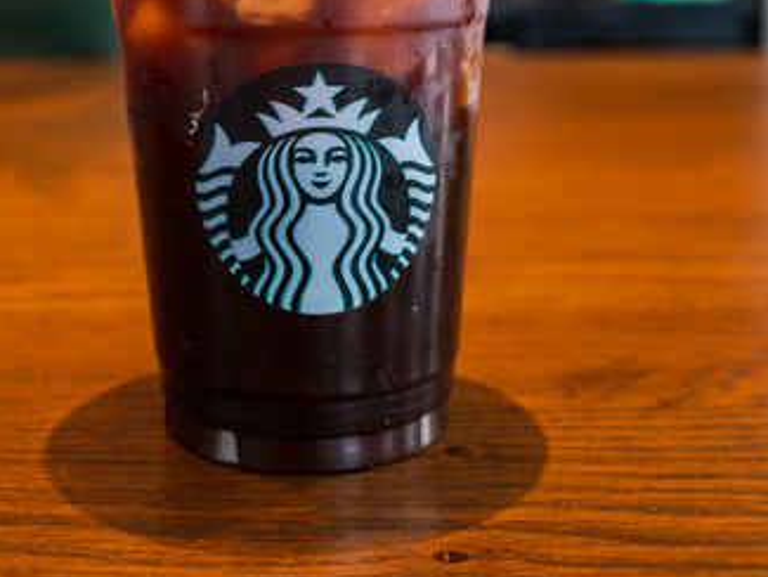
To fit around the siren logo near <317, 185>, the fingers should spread 2.1 inches.
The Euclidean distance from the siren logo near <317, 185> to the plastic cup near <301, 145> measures 0.4 inches.
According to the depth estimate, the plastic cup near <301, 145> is 14.6 inches from the camera.
